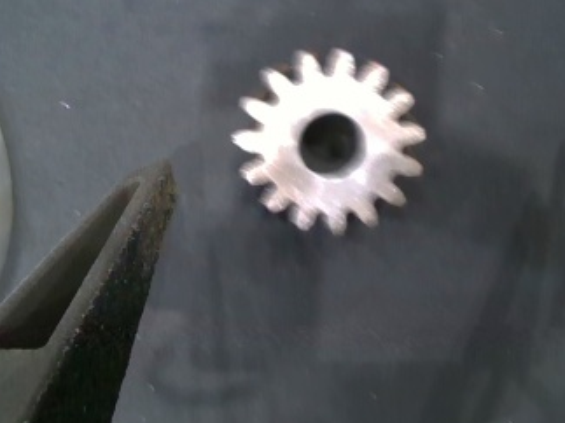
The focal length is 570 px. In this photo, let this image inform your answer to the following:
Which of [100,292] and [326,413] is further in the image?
[326,413]

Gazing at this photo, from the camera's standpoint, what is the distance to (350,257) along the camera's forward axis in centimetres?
16.3

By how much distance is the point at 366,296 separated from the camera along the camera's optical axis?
0.166 metres

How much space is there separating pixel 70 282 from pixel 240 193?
0.071 m

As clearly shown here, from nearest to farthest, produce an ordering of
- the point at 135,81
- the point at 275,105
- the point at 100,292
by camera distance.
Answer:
the point at 100,292 < the point at 275,105 < the point at 135,81

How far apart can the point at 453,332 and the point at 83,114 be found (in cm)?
12.2

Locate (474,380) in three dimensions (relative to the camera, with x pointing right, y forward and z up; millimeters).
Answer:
(60, 171, -52)

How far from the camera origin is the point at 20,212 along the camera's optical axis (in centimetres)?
16.8

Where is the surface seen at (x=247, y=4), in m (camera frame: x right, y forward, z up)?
(-0.009, 0.145, 0.053)

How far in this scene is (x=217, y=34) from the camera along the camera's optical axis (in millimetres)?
148

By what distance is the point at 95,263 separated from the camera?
9.6cm

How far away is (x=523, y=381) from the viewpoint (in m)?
0.170

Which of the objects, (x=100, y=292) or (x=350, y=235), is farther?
(x=350, y=235)

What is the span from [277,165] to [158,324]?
71 mm

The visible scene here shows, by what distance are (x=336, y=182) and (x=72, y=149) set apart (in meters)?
0.076

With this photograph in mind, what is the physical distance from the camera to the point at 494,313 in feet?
0.538

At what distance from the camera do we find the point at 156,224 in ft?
0.381

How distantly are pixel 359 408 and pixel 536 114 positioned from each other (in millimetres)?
103

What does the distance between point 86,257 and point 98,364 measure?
0.018 metres

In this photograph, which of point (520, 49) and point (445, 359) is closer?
point (520, 49)

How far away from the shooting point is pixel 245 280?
0.168 metres

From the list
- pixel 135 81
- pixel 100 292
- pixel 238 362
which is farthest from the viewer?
pixel 238 362

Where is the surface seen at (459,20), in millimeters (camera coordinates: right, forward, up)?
(45, 141, 49)
